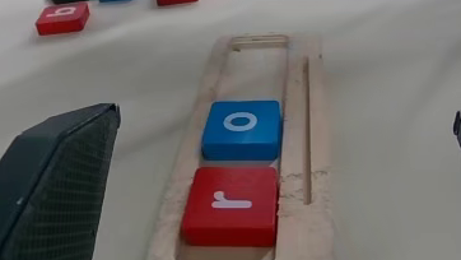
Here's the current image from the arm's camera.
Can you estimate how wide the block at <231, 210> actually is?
Something like 3.0 centimeters.
